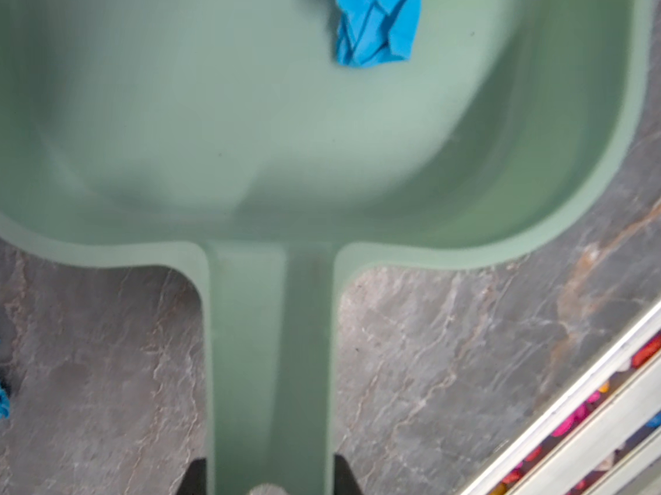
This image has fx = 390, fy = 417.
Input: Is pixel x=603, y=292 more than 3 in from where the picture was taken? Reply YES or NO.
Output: YES.
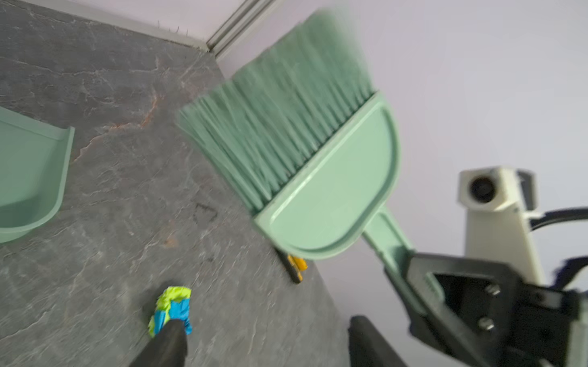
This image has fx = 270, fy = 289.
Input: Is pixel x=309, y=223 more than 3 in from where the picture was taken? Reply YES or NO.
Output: YES.
